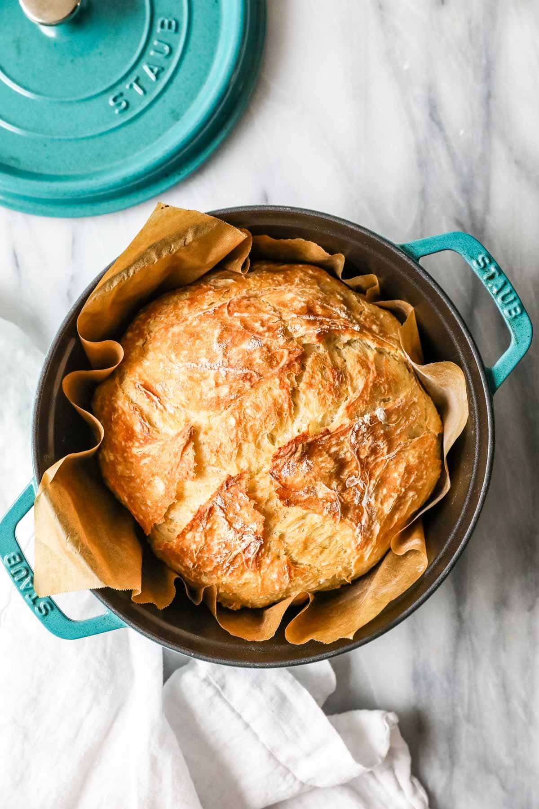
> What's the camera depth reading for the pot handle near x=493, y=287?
22.2 inches
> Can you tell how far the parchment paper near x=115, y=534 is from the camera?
22.8 inches
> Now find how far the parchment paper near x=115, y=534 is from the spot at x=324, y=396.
5.4 inches
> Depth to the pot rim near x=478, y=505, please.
21.9 inches
